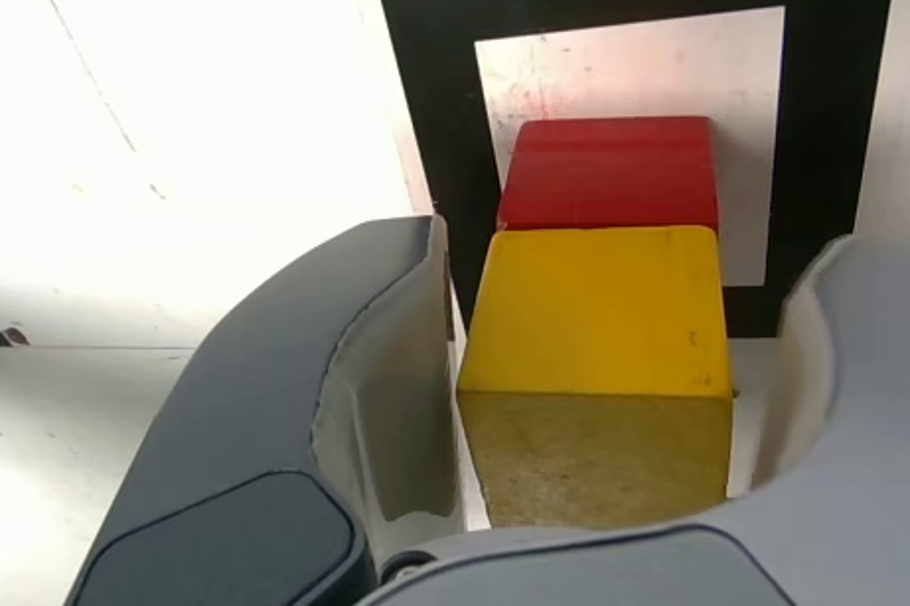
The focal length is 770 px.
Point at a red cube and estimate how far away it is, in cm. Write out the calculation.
Pixel: (606, 172)
Endpoints: (508, 173), (713, 173)
Apparent span = 713 − 508 = 205 px
Actual span ≈ 4.0 cm
Depth = focal length × actual span / apparent span = 770 × 4.0 / 205 = 15.0 cm
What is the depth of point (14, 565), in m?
0.410
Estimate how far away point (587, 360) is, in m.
0.116
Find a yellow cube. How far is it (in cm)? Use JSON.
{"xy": [599, 312], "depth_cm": 12.3}
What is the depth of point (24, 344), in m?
0.271
